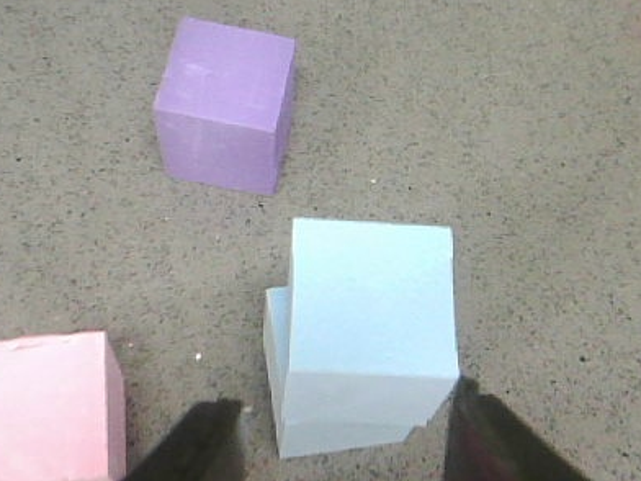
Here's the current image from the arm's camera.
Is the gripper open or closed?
The gripper is open, as its two dark fingers are visibly apart.

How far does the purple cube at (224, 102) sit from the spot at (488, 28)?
204 mm.

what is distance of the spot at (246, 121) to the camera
385 mm.

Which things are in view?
Several pastel blocks, dark gripper fingers and a speckled surface.

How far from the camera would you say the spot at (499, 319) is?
412 mm.

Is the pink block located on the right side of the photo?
No, the pink block is on the left side of the photo.

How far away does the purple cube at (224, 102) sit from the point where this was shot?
390 mm.

